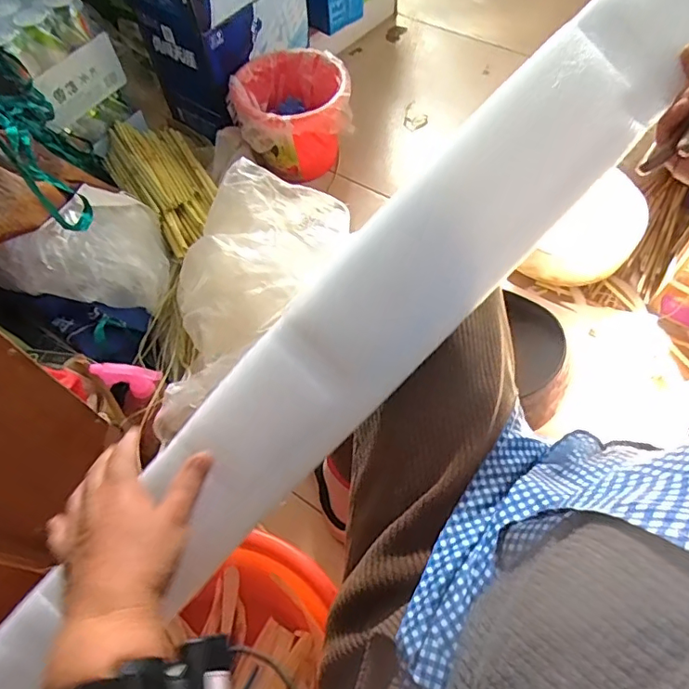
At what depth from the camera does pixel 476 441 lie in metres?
0.368

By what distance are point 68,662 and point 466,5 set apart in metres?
1.730

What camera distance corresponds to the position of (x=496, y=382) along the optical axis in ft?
1.295

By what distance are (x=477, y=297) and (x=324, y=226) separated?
46.9cm

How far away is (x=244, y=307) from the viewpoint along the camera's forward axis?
29.30 inches

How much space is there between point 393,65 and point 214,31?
538 mm

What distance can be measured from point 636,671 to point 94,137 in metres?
1.206

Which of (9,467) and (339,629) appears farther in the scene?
(9,467)

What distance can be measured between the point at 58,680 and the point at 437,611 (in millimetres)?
208

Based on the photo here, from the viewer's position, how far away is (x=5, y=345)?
1.545 ft

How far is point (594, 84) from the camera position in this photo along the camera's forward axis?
381mm

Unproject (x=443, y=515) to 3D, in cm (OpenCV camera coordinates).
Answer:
(6.6, 11.5, 35.2)

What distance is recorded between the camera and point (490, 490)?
1.198ft

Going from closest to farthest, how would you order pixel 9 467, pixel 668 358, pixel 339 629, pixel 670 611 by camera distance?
pixel 670 611 < pixel 339 629 < pixel 9 467 < pixel 668 358

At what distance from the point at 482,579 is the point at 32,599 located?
346 mm

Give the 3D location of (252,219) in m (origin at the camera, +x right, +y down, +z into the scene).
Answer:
(-0.137, -0.186, 0.779)

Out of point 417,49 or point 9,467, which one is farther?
point 417,49

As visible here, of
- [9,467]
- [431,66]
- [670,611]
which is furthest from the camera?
[431,66]

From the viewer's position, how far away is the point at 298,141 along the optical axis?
1.031 m

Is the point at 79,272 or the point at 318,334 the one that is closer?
the point at 318,334

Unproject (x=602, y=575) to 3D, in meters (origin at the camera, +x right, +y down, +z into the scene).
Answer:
(0.089, 0.080, 0.181)

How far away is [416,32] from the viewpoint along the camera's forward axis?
4.749ft

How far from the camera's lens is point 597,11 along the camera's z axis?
0.391 metres
